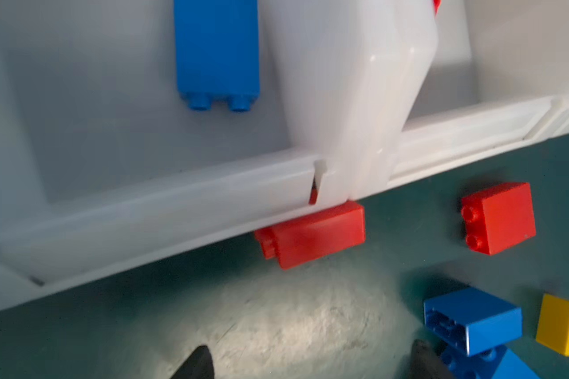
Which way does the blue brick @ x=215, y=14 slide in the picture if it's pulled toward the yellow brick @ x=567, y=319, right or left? Right.
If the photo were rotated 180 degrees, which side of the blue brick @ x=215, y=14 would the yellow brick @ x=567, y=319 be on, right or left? Left.
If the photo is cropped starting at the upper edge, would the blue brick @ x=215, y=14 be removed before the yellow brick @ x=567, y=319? Yes.
